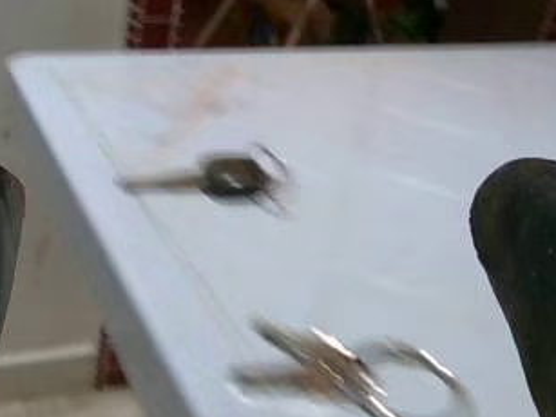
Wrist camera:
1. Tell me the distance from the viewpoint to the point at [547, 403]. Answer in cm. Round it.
I'd say 9 centimetres.
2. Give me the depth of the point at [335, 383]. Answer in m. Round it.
Depth: 0.28 metres.
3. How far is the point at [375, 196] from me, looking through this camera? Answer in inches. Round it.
The depth is 16 inches.
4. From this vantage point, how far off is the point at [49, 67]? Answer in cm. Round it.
Its depth is about 50 centimetres.
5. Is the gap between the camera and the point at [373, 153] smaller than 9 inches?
no
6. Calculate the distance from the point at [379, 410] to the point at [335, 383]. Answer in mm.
That's roughly 18 millimetres.
